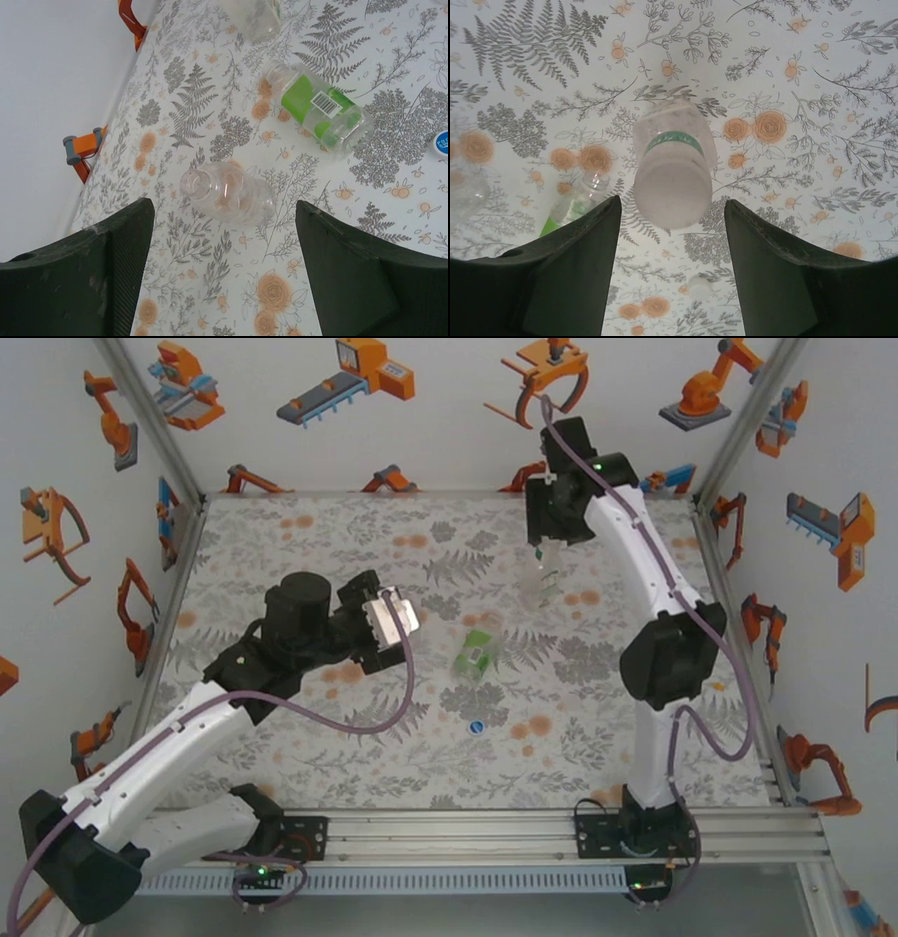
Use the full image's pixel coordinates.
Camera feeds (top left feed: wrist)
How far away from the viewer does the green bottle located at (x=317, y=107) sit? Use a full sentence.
Along the camera's viewing axis, the green bottle located at (x=317, y=107) is 32.1 centimetres out.
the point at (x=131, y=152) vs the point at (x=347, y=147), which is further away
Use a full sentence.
In terms of distance to the camera, between the point at (x=131, y=152) and the point at (x=347, y=147) the larger belongs to the point at (x=131, y=152).
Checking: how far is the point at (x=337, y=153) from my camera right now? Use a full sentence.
The camera sees the point at (x=337, y=153) at a depth of 34.9 centimetres.
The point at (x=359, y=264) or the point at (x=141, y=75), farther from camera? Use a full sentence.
In terms of distance to the camera, between the point at (x=359, y=264) and the point at (x=141, y=75) the larger belongs to the point at (x=141, y=75).
